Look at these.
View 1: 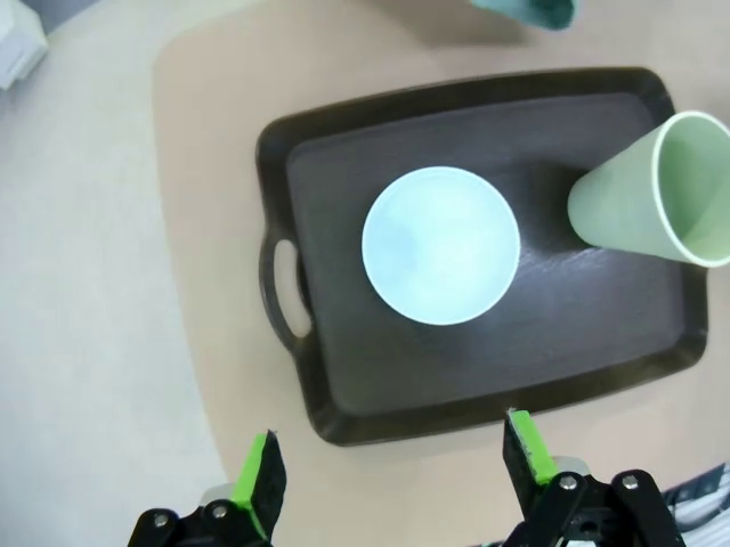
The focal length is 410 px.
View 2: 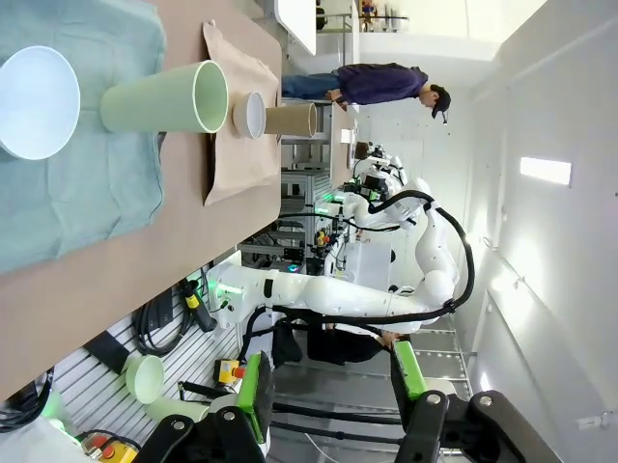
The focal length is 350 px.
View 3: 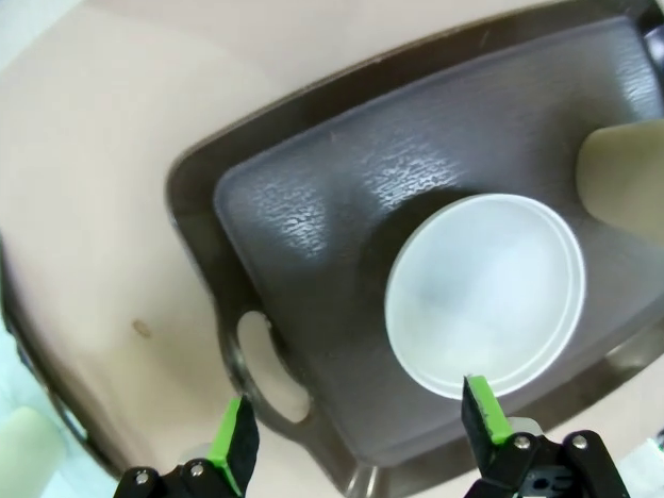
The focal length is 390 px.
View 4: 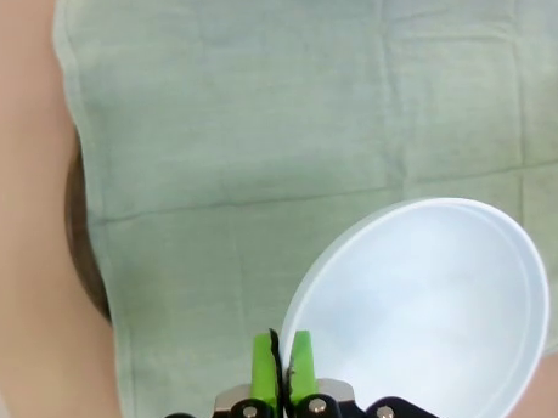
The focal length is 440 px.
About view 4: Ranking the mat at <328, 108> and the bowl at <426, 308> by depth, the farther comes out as the mat.
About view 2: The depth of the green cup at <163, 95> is 35.0 cm.
